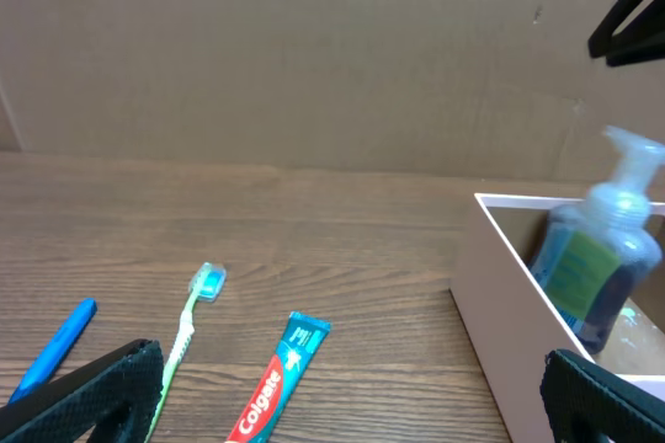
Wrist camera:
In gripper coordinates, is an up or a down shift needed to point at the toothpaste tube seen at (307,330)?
down

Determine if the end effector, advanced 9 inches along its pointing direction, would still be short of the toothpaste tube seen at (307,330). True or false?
false

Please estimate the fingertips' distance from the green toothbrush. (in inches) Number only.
11.3

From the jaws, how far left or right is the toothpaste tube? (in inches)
left 1.3

